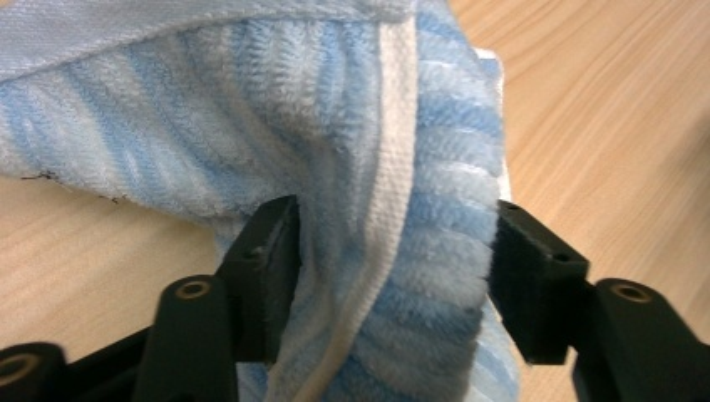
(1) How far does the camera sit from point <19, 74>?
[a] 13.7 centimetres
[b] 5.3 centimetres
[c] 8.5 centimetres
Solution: c
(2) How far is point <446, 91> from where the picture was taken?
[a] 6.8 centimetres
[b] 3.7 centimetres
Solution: a
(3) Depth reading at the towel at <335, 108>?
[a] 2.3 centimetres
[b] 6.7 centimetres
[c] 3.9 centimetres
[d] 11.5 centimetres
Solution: b
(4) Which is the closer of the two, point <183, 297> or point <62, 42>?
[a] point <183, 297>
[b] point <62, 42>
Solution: a
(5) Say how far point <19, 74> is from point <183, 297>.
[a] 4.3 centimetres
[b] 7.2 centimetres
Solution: b
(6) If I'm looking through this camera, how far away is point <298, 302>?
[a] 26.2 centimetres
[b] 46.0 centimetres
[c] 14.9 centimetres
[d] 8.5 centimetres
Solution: d
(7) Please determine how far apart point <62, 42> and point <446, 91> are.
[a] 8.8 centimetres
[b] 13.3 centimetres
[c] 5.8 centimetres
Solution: a
